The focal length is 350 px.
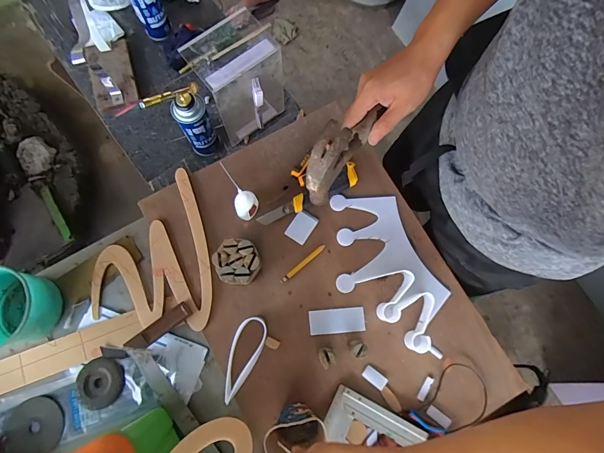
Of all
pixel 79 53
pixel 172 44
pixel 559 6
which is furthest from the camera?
pixel 172 44

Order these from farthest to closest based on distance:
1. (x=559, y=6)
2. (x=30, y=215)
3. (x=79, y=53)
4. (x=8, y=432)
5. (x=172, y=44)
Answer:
1. (x=30, y=215)
2. (x=172, y=44)
3. (x=79, y=53)
4. (x=8, y=432)
5. (x=559, y=6)

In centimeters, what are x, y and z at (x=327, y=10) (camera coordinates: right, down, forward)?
(11.4, -97.8, 160.0)

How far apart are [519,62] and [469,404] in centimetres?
50.8

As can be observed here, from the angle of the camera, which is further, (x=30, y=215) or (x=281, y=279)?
(x=30, y=215)

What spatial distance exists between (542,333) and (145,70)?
5.065 feet

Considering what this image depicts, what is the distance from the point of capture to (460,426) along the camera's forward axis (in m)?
0.561

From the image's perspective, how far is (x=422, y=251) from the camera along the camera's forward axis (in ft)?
2.038

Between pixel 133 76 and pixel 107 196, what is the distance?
669mm

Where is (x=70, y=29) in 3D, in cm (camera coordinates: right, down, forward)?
(-58.7, -50.0, 89.3)

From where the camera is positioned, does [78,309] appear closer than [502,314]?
Yes

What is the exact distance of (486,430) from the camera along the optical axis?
33.7cm

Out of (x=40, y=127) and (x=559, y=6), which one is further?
(x=40, y=127)

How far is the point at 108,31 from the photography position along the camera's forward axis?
881mm

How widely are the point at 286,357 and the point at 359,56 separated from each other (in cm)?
140.4

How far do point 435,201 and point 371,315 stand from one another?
21.8 cm

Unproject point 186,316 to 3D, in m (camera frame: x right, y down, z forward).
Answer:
(-0.189, 0.148, 0.578)

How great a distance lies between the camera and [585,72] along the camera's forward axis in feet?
0.864

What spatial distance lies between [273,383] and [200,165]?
519 mm

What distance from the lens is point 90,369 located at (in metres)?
0.575

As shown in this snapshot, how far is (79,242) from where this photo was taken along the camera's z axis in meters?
1.254

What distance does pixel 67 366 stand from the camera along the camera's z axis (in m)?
0.575

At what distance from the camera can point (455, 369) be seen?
1.887 ft
